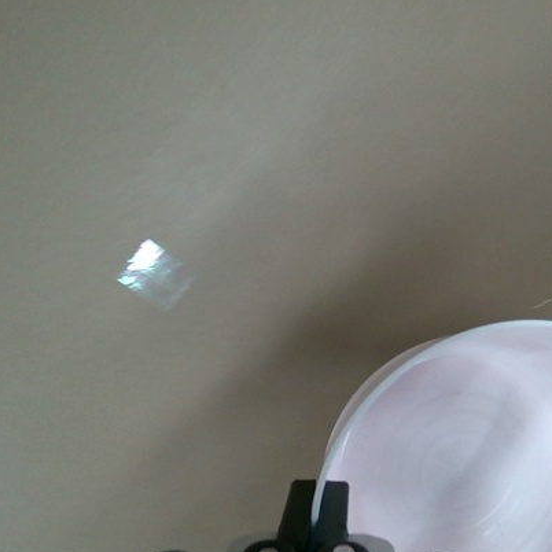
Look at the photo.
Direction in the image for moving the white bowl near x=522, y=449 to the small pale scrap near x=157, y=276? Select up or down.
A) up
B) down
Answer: A)
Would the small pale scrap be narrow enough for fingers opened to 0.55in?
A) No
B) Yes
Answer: A)
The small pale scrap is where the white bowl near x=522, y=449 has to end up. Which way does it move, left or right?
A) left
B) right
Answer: A)
